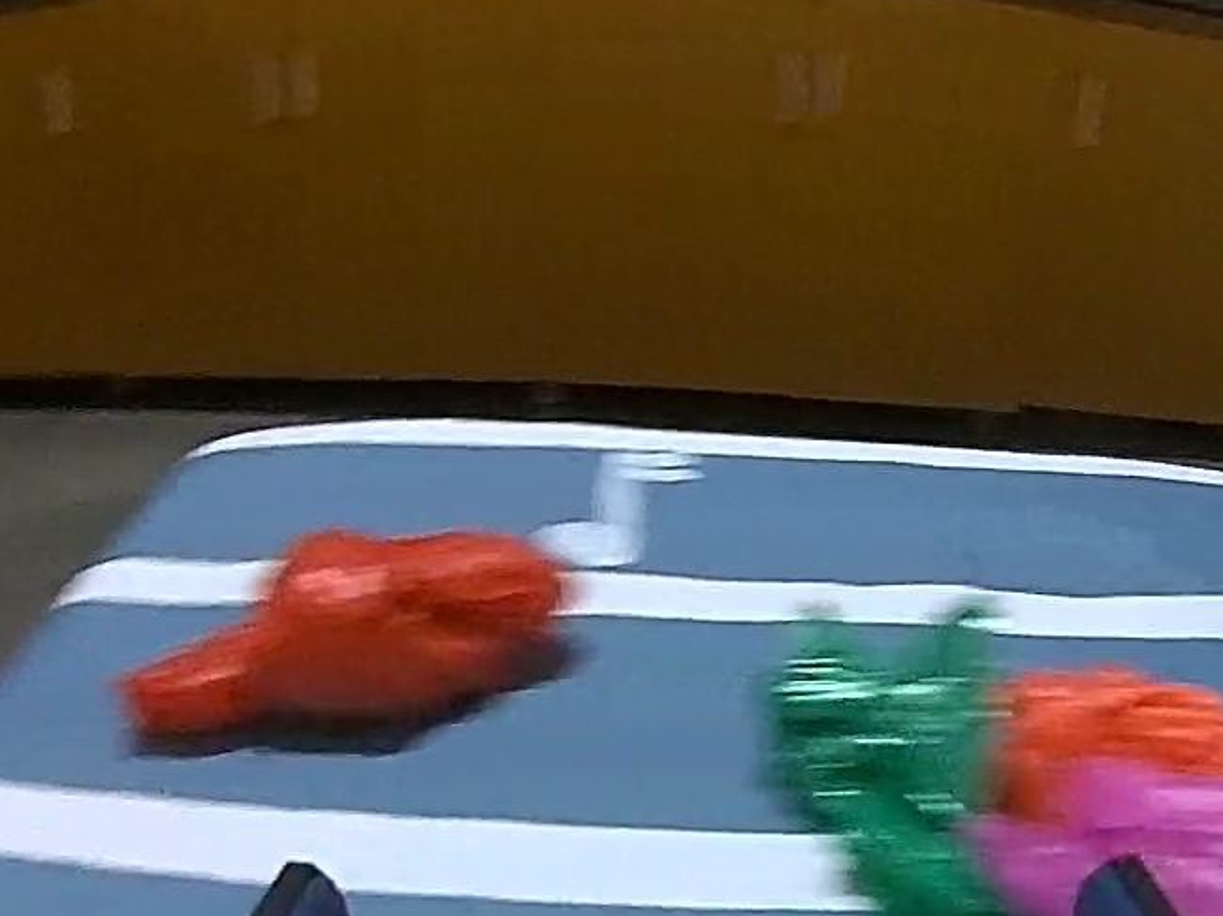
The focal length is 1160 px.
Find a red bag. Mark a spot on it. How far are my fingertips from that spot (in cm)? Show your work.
Where the fingertips would meet: pixel (715, 891), depth: about 13.1 cm
Red bag: pixel (362, 629), depth: about 30.4 cm
Forward = object depth - fingertip depth = 30.4 - 13.1 = 17.3 cm
Right of the fingertips: about -9.6 cm
Down from the fingertips: about -2.4 cm
Total distance = sqrt(forward^2 + right^2 + down^2) = sqrt(17.3^2 + (-9.6)^2 + (-2.4)^2) = 19.9 cm
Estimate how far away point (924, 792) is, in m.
0.267
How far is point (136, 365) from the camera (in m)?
1.714
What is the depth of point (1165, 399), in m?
1.757
